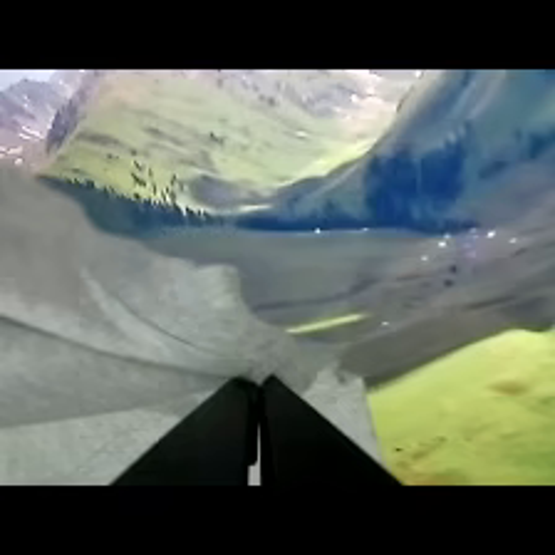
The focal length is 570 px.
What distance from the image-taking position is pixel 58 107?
13.72 inches

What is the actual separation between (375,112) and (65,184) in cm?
19.1

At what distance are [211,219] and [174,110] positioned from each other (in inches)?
2.64

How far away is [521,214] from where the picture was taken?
0.304 metres

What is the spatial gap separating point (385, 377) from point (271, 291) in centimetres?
8.4

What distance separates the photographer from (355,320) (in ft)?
1.089

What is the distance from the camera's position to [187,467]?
104 millimetres

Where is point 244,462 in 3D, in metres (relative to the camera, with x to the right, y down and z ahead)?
(0.001, 0.036, 0.133)

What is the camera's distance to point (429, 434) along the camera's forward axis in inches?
13.19

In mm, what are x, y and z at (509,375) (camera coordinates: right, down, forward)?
(150, 38, 319)

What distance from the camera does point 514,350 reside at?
31.6 centimetres

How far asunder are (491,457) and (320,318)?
127 millimetres

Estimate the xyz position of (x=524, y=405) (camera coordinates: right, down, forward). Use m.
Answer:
(0.159, 0.055, 0.321)

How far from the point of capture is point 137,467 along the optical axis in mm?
104

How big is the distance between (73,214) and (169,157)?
0.238ft

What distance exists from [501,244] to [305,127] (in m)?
0.125

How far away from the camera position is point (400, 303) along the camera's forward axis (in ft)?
1.066

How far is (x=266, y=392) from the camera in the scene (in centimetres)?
14.6
